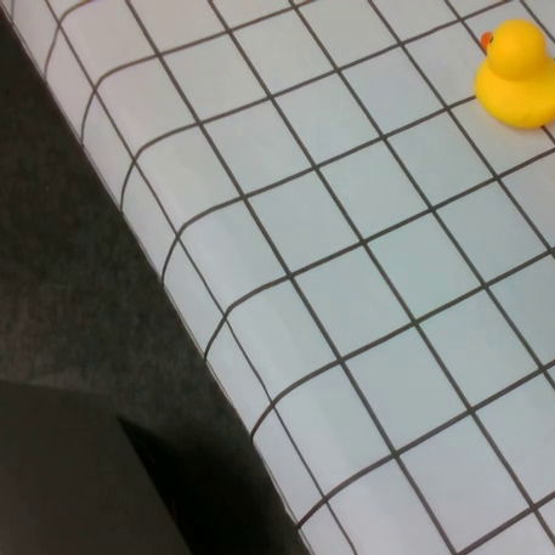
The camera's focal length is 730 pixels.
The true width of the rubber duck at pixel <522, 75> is 4.2 cm.
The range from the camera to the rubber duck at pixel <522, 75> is 37.7 cm.
